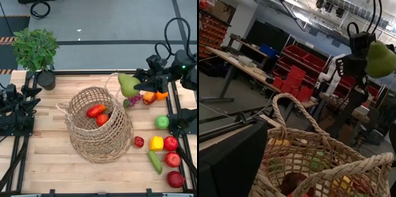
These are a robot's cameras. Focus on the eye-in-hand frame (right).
> Would the gripper still be short of the basket at column 319, row 164 after advancing 40cm in the direction it points?
No.
> How much up or down, in end-effector terms, separates the jaws' aim from the basket at column 319, row 164? Round it.
25cm down in the wrist view.
